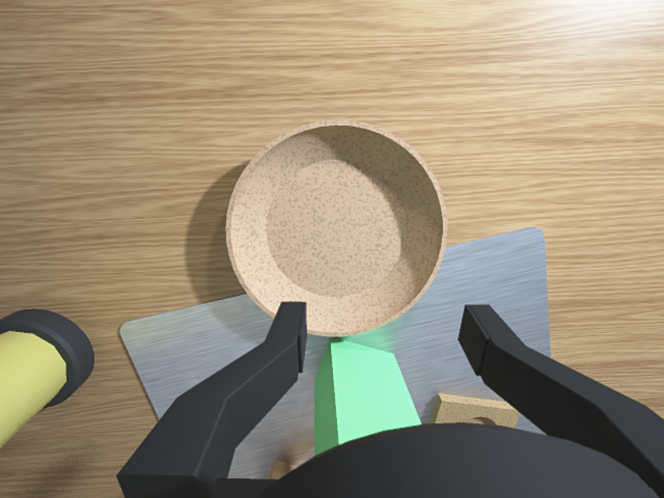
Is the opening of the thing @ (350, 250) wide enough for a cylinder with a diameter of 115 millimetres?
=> Yes
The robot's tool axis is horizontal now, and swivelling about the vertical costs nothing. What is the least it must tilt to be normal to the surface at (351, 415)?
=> About 0°
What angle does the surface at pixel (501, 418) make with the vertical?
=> About 89°
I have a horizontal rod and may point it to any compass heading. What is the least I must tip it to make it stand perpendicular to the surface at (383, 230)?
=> About 90°
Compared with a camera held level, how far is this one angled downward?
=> About 74°
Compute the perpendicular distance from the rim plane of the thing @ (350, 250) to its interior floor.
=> About 21 millimetres
